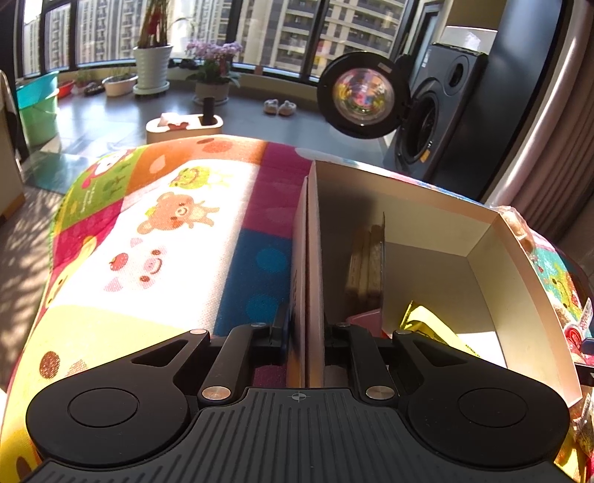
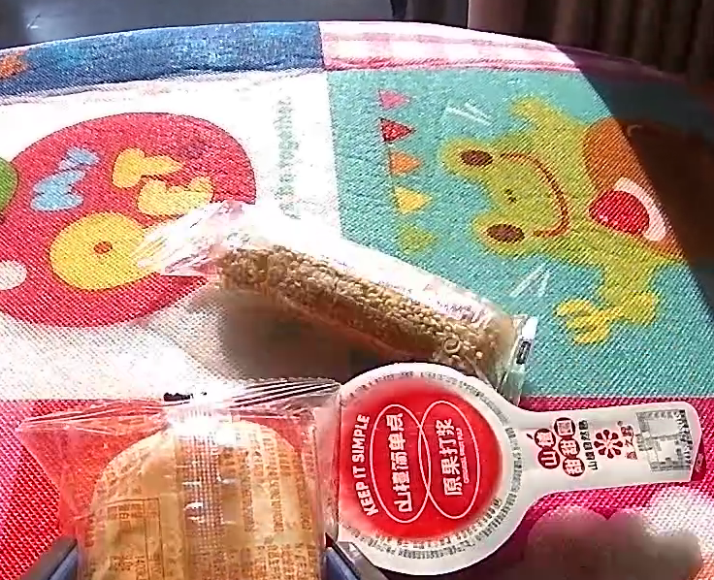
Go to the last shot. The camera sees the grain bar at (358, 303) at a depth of 21.6 cm.
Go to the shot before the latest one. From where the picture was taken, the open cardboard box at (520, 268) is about 18.7 cm away.
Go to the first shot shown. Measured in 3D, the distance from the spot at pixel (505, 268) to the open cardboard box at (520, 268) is 2.0 cm.
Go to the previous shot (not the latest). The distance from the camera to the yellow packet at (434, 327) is 17.3 cm.
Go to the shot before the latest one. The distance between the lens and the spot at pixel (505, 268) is 20.7 cm.
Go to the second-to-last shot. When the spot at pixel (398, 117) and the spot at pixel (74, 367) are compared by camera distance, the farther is the spot at pixel (398, 117).
